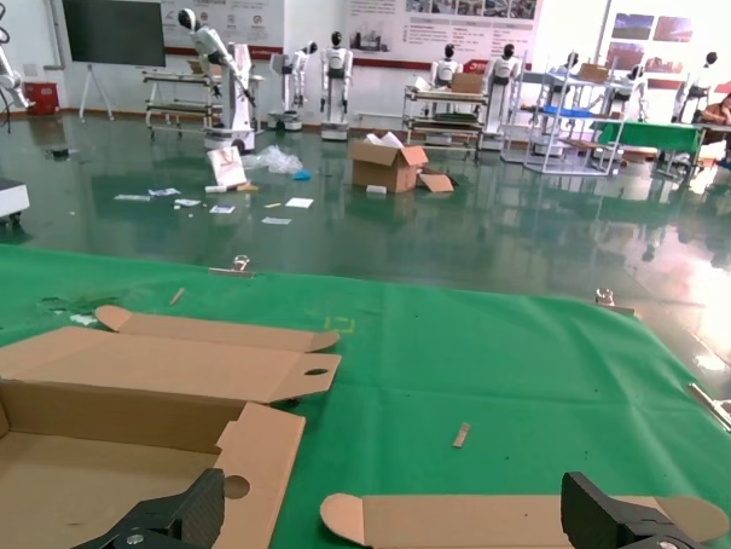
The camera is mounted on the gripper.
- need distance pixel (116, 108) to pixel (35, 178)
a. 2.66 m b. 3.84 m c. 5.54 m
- a
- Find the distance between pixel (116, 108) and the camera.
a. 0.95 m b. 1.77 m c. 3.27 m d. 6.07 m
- d
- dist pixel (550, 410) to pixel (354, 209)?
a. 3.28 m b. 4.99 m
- a
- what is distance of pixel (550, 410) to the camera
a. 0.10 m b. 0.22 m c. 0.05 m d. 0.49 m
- d
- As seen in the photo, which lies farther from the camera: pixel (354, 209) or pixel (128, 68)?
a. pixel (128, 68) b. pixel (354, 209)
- a
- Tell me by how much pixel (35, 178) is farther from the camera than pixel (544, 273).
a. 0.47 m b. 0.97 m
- b
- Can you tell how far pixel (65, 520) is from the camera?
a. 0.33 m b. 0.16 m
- a
